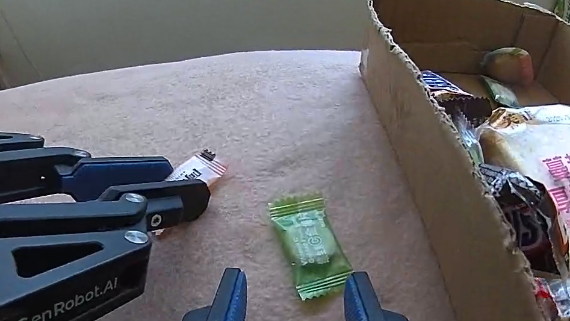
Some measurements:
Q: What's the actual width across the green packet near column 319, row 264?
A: 2.3cm
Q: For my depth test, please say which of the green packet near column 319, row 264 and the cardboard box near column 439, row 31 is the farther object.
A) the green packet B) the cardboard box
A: B
